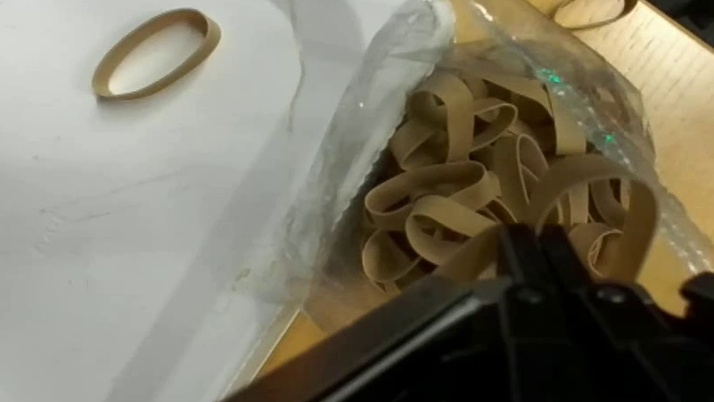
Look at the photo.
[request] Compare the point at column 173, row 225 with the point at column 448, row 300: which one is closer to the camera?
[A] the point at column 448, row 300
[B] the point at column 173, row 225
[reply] A
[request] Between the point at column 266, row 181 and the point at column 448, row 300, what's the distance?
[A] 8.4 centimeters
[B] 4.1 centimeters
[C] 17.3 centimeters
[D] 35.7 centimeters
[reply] C
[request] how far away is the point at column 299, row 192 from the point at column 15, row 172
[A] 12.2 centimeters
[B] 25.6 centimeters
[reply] A
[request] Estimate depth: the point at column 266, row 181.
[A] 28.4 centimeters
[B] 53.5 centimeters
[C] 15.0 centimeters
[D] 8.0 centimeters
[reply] A
